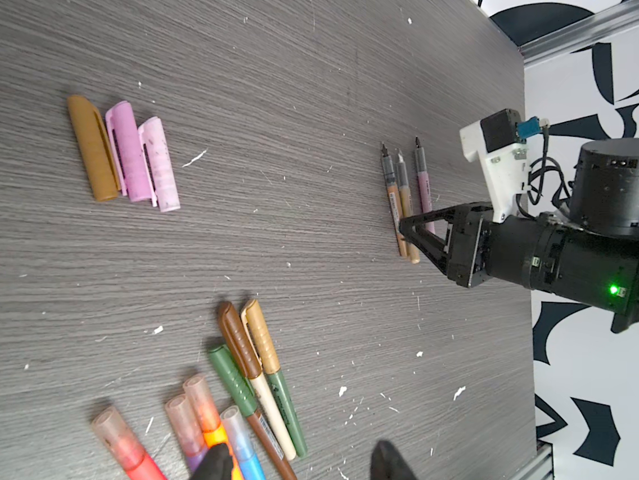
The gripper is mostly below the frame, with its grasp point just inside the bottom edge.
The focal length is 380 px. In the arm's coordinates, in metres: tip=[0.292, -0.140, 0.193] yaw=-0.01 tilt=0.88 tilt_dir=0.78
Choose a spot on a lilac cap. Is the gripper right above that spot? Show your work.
Lilac cap: at (152, 134)
Going straight down, the gripper lands at: (103, 367)
Gap right in the picture ≈ 0.019 m
Gap up in the picture ≈ 0.139 m
Picture right, in the arm's axes = (cos(yaw), sin(yaw)) = (cos(-0.01), sin(-0.01)) = (1.000, -0.010)
Picture up, in the arm's axes = (-sin(yaw), cos(yaw)) = (0.010, 1.000)
Move = gap right × picture right + gap up × picture up = 0.019 × (1.000, -0.010) + 0.139 × (0.010, 1.000) = (0.020, 0.139) m
New position = tip + move = (0.292, -0.140) + (0.020, 0.139) = (0.312, -0.001) m
Distance to move = √(0.020² + 0.139²) = 0.140 m
Lined up (within 0.02 m)? 0.140 ≥ 0.02, so no
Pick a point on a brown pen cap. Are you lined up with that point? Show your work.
Brown pen cap: at (230, 323)
Going straight down, the gripper lands at: (103, 367)
Gap right in the picture ≈ 0.082 m
Gap up in the picture ≈ 0.023 m
Picture right, in the arm's axes = (cos(yaw), sin(yaw)) = (cos(-0.01), sin(-0.01)) = (1.000, -0.010)
Picture up, in the arm's axes = (-sin(yaw), cos(yaw)) = (0.010, 1.000)
Move = gap right × picture right + gap up × picture up = 0.082 × (1.000, -0.010) + 0.023 × (0.010, 1.000) = (0.082, 0.022) m
New position = tip + move = (0.292, -0.140) + (0.082, 0.022) = (0.374, -0.118) m
Distance to move = √(0.082² + 0.022²) = 0.085 m
Lined up (within 0.02 m)? 0.085 ≥ 0.02, so no
